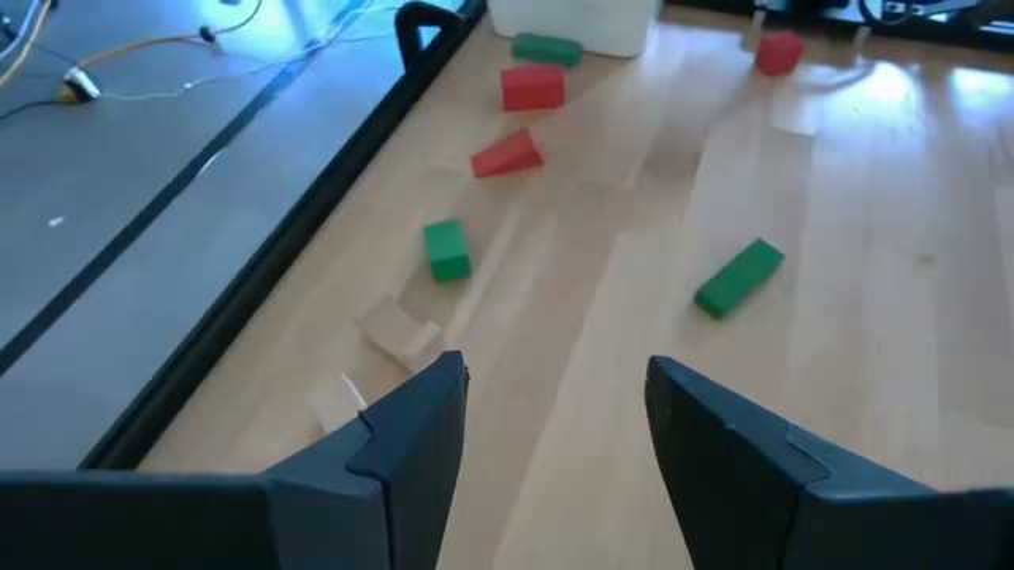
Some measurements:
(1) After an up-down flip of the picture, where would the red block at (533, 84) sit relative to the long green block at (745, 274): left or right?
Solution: Left.
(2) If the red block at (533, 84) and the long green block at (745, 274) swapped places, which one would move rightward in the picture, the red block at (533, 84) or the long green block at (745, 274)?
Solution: The red block.
